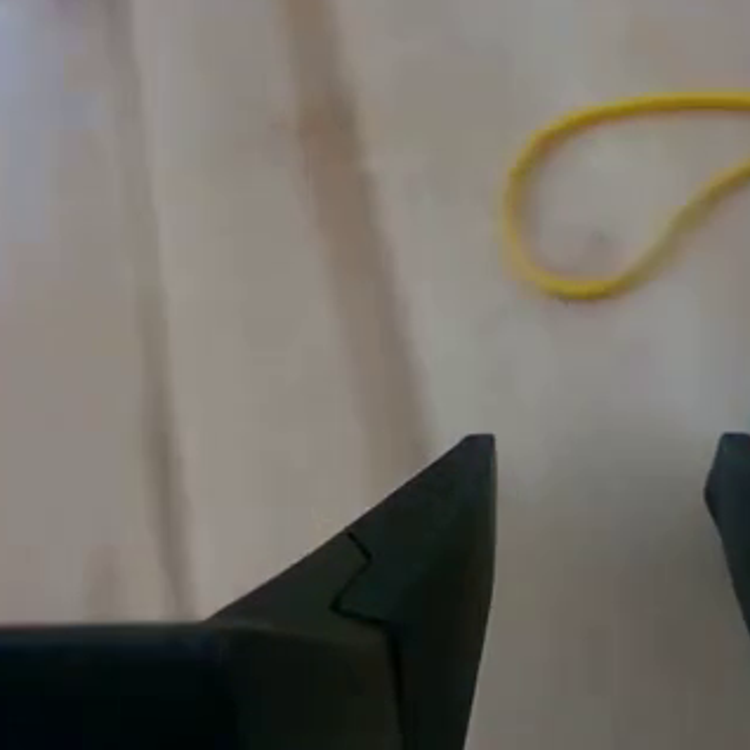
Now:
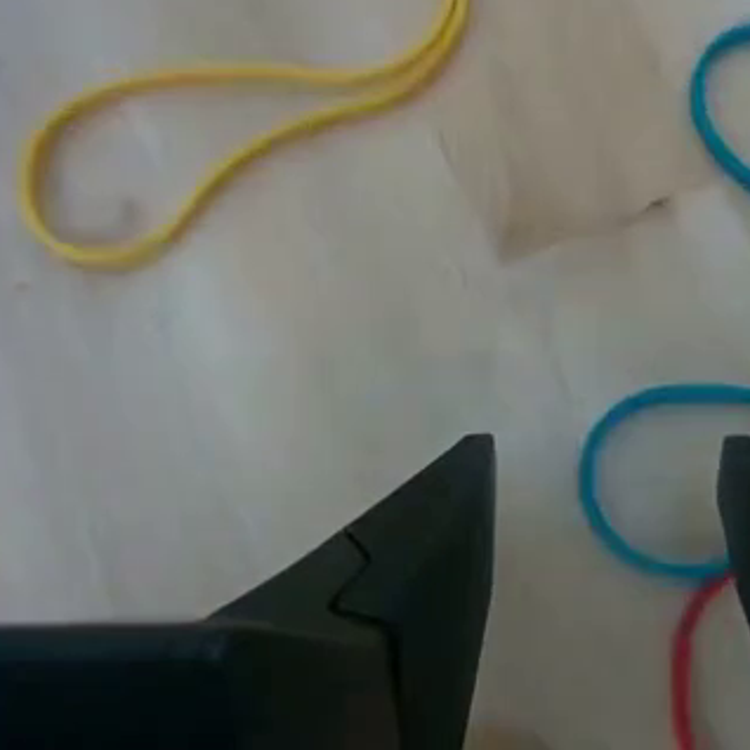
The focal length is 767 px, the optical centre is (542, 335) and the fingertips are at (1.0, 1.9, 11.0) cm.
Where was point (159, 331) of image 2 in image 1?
[631, 357]
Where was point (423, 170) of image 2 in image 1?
out of view
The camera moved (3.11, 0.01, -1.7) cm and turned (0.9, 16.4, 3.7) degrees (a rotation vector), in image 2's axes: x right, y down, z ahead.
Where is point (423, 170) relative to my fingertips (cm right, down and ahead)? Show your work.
Match in image 1: out of view, so can't triangulate
Depth by eye ≈ 13.4 cm
Right of the camera = (x - centre x) × depth / focal length = (423 - 542) × 13.4 / 767 = -2.1 cm
Down from the camera = (y - centre y) × depth / focal length = (170 - 335) × 13.4 / 767 = -2.9 cm
Offset = (right, down, depth) - fingertips = (-2.1, -2.9, 13.4) - (1.0, 1.9, 11.0) = (-3.1, -4.8, 2.4) cm
Would the fingertips close on that exact spot? no
